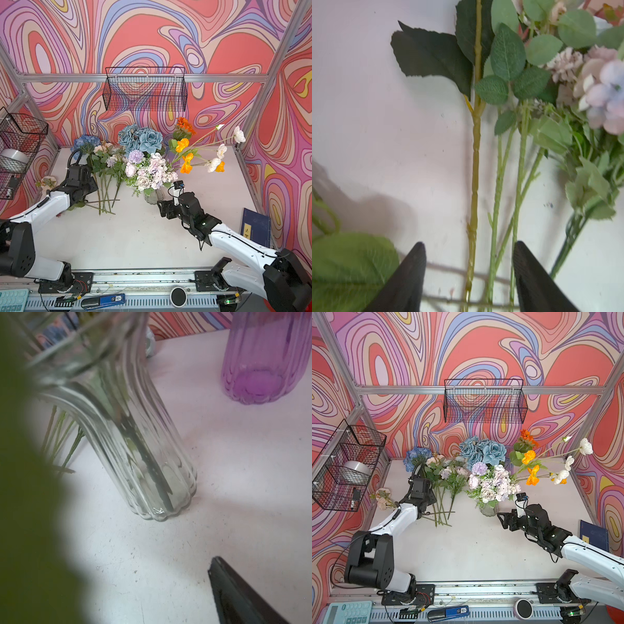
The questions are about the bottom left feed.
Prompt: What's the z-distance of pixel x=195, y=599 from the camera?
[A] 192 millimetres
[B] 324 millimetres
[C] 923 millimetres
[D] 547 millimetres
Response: A

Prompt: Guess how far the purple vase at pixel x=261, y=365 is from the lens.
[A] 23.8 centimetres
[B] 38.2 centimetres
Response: A

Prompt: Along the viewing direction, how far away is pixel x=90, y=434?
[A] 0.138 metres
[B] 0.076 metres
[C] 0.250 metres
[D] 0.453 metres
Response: A

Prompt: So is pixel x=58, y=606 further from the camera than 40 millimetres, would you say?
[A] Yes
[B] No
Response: A

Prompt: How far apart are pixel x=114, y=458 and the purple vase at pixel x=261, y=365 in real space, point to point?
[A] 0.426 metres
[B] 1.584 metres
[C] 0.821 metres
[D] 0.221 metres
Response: D

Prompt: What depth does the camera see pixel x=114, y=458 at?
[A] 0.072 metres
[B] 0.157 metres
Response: B

